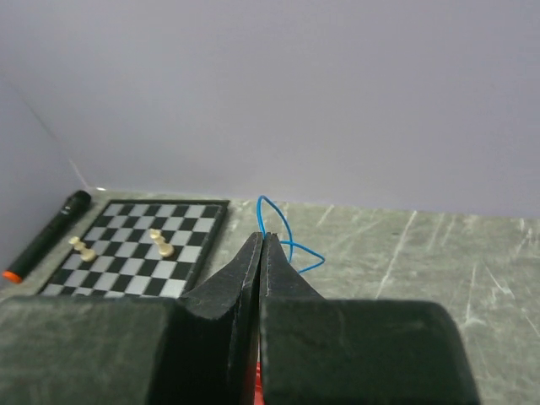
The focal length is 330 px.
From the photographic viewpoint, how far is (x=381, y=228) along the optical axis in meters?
0.581

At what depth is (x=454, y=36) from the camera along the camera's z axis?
393 millimetres

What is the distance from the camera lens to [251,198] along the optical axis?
71.2 centimetres

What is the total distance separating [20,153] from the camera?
73.7cm

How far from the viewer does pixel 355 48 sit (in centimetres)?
43.7

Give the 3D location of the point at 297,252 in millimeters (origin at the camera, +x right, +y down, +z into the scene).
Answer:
(37, 91, 582)

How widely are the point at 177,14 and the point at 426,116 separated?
39.0 cm

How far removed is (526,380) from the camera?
0.379 meters

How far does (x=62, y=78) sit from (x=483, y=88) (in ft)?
2.390

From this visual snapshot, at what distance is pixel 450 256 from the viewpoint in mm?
513

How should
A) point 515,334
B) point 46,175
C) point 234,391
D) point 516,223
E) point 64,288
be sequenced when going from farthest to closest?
point 46,175, point 64,288, point 516,223, point 515,334, point 234,391

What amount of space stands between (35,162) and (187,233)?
1.430 ft

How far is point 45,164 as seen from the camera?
31.04 inches

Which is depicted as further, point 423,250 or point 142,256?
point 142,256

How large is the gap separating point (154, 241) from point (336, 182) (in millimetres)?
343

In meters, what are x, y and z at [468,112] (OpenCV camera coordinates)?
(0.263, -0.121, 0.449)

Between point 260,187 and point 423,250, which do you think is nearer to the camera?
point 423,250
